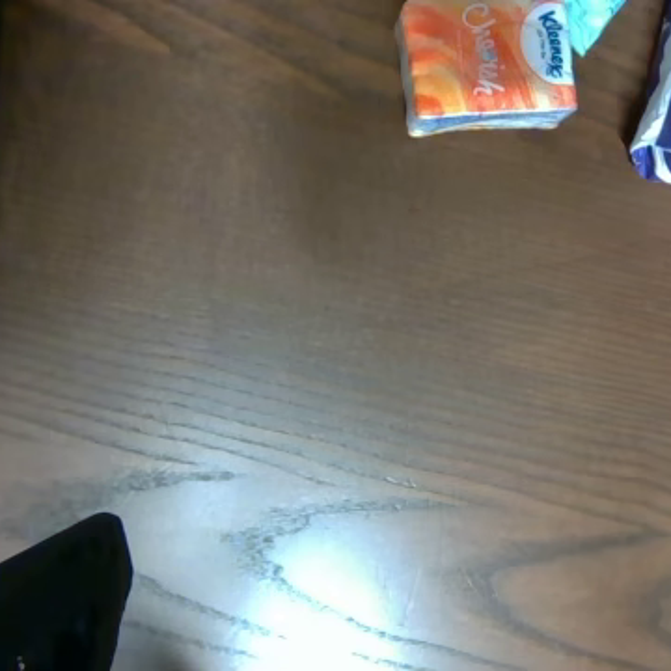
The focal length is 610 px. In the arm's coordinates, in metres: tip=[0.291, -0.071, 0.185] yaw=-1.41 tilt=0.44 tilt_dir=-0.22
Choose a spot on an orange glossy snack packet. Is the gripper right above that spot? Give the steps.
Orange glossy snack packet: at (485, 49)
Spot straight below the gripper: (339, 385)
Offset right in the image: about 0.058 m
Offset up in the image: about 0.148 m
Image right, in the arm's axes = (cos(yaw), sin(yaw)) = (cos(-1.41), sin(-1.41)) = (0.160, -0.987)
Image up, in the arm's axes = (-sin(yaw), cos(yaw)) = (0.987, 0.160)
Move = offset right * image right + offset up * image up = 0.058 * (0.160, -0.987) + 0.148 * (0.987, 0.160) = (0.155, -0.034) m
New position = tip + move = (0.291, -0.071) + (0.155, -0.034) = (0.446, -0.105) m
Length of the move = sqrt(0.155^2 + (-0.034)^2) = 0.159 m
Lined up (within 0.02 m)? 0.159 >= 0.02, so no
